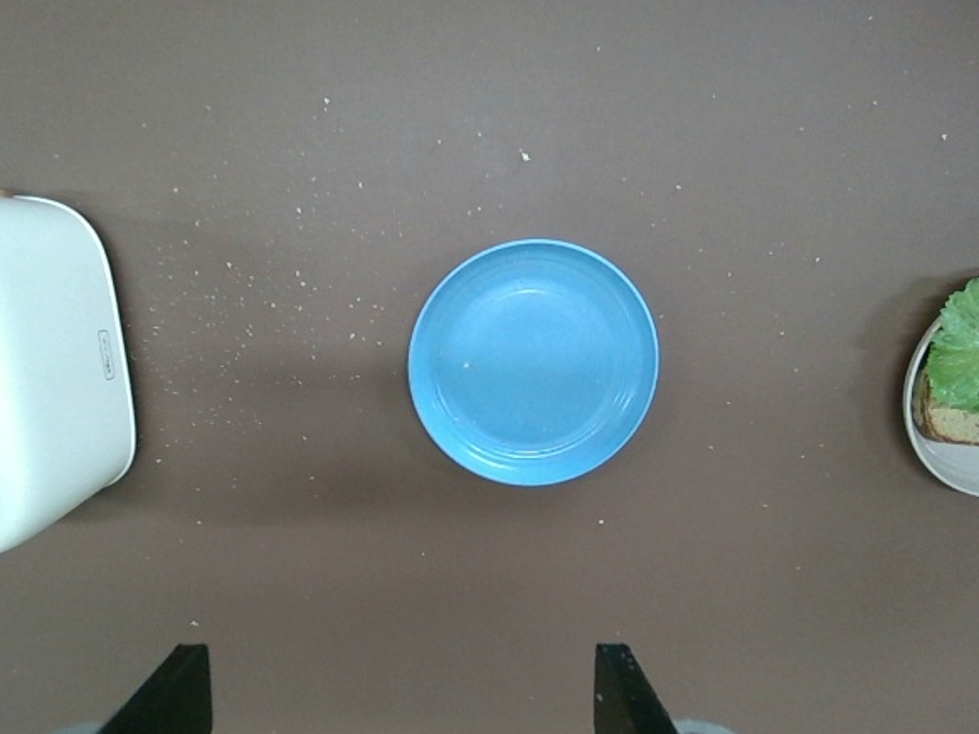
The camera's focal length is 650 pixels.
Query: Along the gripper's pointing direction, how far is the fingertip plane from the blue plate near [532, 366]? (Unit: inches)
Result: 14.8 inches
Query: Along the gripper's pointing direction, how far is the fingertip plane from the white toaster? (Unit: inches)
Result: 8.9 inches
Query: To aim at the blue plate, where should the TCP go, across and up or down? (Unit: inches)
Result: 3.1 inches to the right and 2.6 inches up
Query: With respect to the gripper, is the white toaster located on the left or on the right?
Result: left
